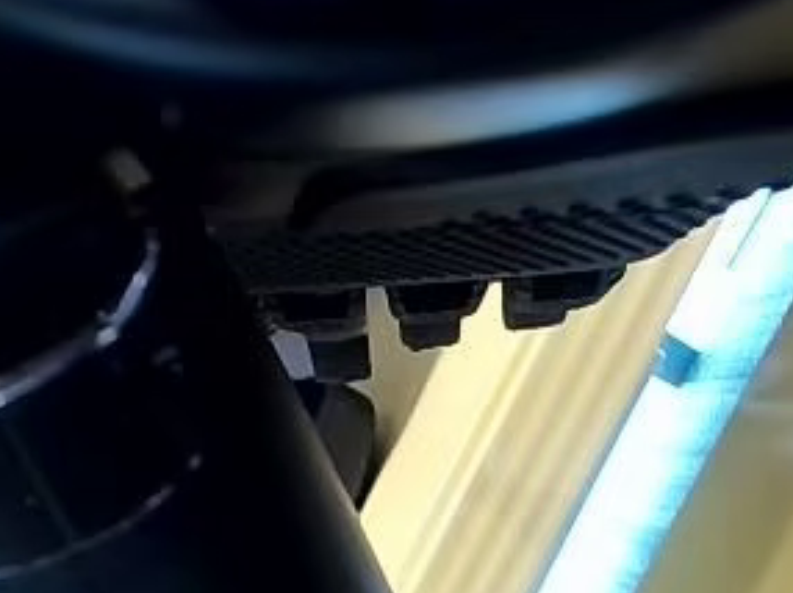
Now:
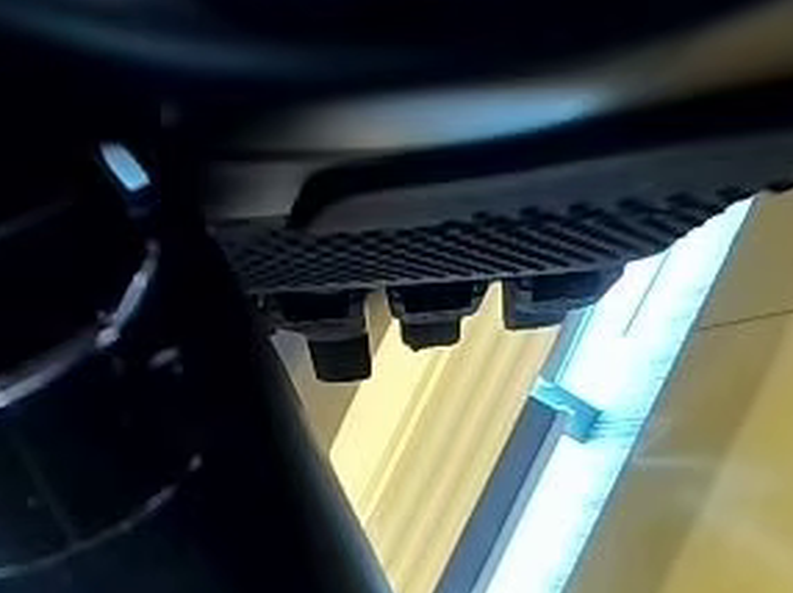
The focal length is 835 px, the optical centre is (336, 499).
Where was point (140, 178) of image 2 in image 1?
on the gripper
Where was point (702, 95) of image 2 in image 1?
on the gripper
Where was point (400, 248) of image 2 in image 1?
on the gripper
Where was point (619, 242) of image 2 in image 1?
on the gripper
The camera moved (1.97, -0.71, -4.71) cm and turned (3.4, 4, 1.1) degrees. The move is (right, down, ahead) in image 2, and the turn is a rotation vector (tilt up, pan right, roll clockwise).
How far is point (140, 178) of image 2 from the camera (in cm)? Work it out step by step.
Match in image 1: it moves with the camera, so can't triangulate
Estimated depth ≈ 5.7 cm
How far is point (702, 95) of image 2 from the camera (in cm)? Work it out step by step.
Match in image 1: it moves with the camera, so can't triangulate
Estimated depth ≈ 6.0 cm
